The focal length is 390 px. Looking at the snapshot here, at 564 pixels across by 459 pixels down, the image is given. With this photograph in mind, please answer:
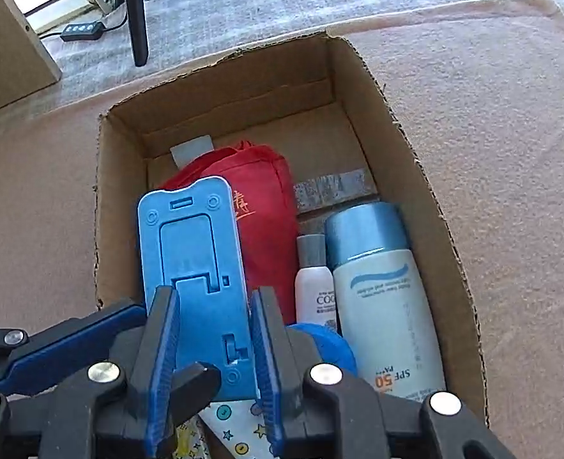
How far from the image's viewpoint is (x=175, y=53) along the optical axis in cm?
33.9

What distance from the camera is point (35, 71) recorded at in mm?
348

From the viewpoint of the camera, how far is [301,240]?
0.675 feet

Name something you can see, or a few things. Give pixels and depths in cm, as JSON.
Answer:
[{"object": "sunscreen bottle", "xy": [388, 298], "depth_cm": 18.7}, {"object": "small bottle", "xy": [315, 285], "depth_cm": 19.7}, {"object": "blue round lid", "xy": [330, 346], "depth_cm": 17.6}, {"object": "blue stand", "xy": [196, 266], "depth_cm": 12.6}, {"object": "red bag", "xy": [269, 202], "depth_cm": 20.5}, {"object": "box", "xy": [403, 144], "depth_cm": 18.8}]

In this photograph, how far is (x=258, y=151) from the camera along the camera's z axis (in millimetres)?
214

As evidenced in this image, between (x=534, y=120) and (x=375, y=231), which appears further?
(x=534, y=120)

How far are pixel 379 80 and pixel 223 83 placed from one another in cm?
12.2

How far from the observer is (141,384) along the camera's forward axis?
7.3cm

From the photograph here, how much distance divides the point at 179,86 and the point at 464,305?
208 mm

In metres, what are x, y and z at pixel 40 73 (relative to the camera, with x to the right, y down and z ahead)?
(-0.263, -0.172, 0.352)

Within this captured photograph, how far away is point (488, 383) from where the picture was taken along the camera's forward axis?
0.194m

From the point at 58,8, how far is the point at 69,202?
0.325 metres

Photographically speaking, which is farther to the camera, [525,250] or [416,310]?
[525,250]

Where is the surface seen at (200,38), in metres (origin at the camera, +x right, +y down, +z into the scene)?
(-0.073, -0.182, 0.340)

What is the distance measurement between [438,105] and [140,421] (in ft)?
0.897

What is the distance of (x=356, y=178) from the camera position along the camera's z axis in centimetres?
24.8

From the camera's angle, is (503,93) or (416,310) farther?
(503,93)

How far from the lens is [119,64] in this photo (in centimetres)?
35.1
